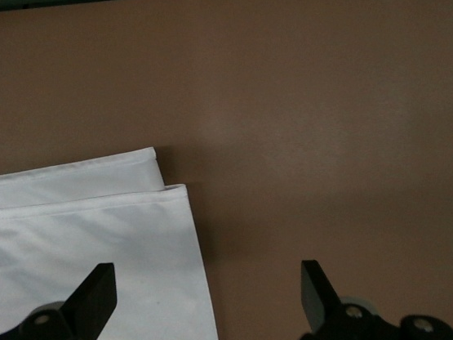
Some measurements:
Looking down the gripper's axis, the fingertips are behind the cloth at (33, 251) by 12.5 centimeters.
